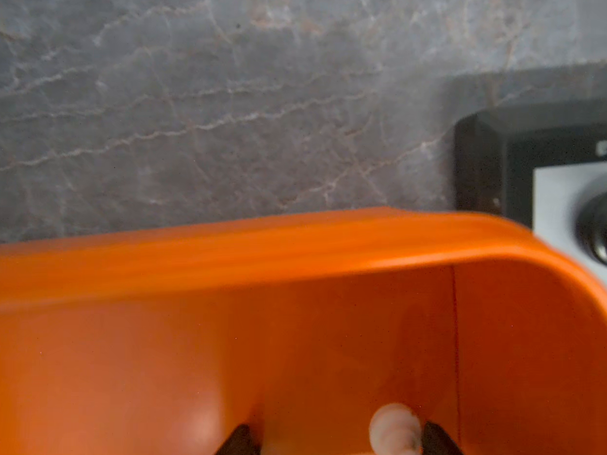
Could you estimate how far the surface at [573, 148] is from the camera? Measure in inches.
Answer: 2.8
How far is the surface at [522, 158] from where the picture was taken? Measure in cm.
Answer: 7.3
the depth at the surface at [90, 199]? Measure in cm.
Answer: 10.0
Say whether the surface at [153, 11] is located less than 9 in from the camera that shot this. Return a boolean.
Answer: true
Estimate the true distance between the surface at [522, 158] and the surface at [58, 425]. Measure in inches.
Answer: 5.7
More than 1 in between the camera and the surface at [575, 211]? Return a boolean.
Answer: true
